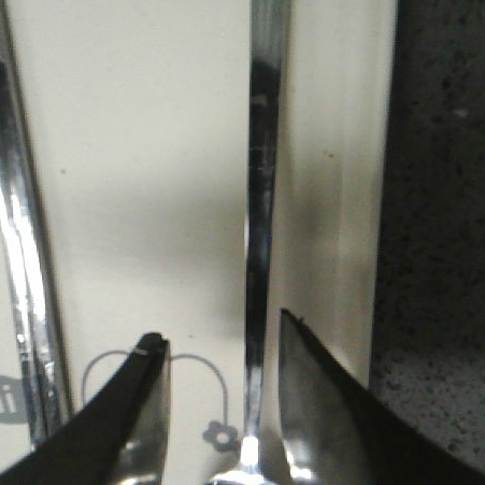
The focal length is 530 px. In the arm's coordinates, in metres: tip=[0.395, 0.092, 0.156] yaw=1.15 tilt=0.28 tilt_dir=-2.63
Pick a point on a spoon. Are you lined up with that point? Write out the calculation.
Spoon: at (245, 480)
Where the gripper would land: (258, 311)
Gap right in the image ≈ -0.005 m
Gap up in the image ≈ -0.056 m
Image right, in the arm's axes = (cos(yaw), sin(yaw)) = (cos(1.15), sin(1.15)) = (0.408, 0.913)
Image up, in the arm's axes = (-sin(yaw), cos(yaw)) = (-0.913, 0.408)
Move = gap right * image right + gap up * image up = -0.005 * (0.408, 0.913) + (-0.056) * (-0.913, 0.408) = (0.049, -0.027) m
New position = tip + move = (0.395, 0.092) + (0.049, -0.027) = (0.444, 0.065) m
Length of the move = sqrt(0.049^2 + (-0.027)^2) = 0.056 m
Lined up (within 0.02 m)? 0.056 >= 0.02, so no
